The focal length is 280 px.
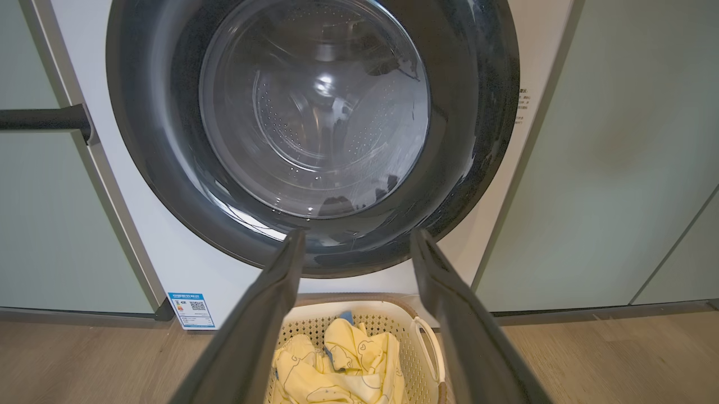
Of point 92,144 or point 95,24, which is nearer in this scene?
point 95,24

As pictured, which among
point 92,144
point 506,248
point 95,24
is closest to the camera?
point 95,24

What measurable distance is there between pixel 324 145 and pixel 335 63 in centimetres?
11.2

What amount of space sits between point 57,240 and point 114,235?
4.33 inches

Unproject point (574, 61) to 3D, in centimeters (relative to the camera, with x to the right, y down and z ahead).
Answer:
(26.6, -16.5, 32.9)

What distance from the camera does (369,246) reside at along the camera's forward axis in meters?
0.427

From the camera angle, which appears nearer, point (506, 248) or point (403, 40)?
point (403, 40)

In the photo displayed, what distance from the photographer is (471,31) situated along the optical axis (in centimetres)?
28.7

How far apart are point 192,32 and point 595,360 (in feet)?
3.081

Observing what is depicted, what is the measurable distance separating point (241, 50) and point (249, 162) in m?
0.150

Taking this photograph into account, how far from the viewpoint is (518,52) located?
11.54 inches

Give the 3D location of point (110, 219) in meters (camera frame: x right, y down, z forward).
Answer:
(-0.399, 0.040, 0.426)

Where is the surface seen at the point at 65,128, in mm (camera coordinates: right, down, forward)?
(-400, -90, 352)

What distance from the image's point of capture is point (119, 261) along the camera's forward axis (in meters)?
0.474

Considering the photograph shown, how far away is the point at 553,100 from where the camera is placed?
35.4cm

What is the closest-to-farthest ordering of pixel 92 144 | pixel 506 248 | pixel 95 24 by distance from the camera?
pixel 95 24, pixel 92 144, pixel 506 248

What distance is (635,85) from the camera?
34.8cm

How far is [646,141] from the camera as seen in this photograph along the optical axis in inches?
15.53

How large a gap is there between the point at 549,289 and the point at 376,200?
17.33 inches

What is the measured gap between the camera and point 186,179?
14.52 inches

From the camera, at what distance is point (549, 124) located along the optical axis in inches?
14.60

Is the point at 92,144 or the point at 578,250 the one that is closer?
the point at 92,144

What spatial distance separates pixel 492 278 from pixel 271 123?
485mm
